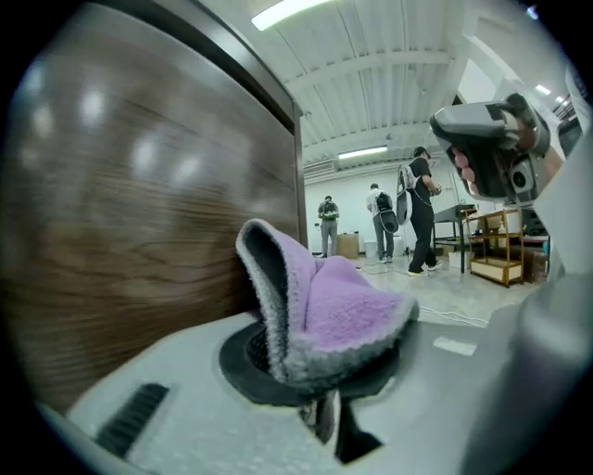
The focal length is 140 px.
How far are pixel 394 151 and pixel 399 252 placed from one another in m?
2.86

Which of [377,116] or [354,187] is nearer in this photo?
[377,116]

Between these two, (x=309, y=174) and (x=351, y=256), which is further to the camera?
(x=309, y=174)

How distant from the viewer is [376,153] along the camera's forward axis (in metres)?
3.45

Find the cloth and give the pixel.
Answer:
(333, 305)

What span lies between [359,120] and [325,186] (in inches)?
99.00

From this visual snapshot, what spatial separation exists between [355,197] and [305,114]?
2.86m

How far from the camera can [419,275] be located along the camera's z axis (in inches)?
59.21

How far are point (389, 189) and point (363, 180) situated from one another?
86.8 centimetres

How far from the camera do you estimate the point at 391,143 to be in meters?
2.78

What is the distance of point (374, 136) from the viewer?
267.9 cm

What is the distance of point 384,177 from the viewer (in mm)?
3854

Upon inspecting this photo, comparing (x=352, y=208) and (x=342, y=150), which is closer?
(x=342, y=150)

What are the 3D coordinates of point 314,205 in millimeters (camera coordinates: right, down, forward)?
(480, -1029, 4883)

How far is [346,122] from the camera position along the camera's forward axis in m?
2.45

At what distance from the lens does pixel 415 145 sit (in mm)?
2618

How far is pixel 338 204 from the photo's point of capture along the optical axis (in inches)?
177.61

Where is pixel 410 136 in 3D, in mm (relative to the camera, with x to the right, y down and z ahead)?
(2633, -2344, 2428)
